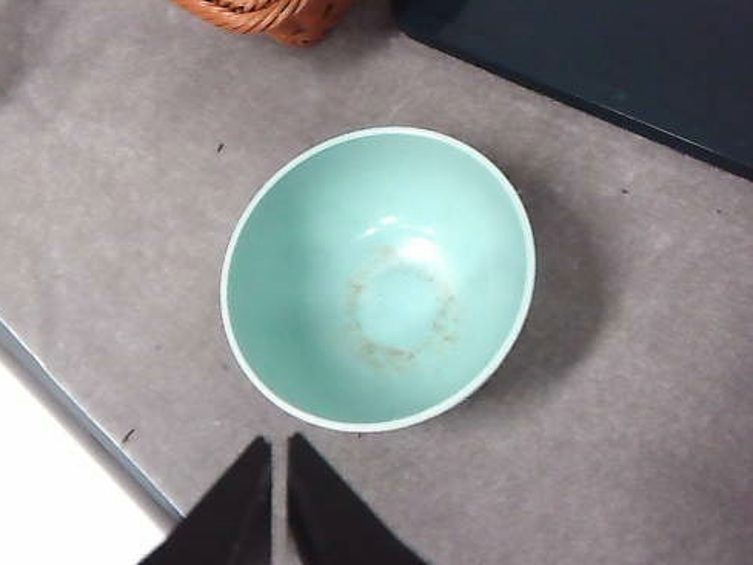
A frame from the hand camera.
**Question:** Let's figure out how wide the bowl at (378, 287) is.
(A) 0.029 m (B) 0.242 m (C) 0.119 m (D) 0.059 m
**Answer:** C

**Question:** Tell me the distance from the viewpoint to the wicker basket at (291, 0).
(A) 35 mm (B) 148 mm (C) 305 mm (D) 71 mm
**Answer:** C

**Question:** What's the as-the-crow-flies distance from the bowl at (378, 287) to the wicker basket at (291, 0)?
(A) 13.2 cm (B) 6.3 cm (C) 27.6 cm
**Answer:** A

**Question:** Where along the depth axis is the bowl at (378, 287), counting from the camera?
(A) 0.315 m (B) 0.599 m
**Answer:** A

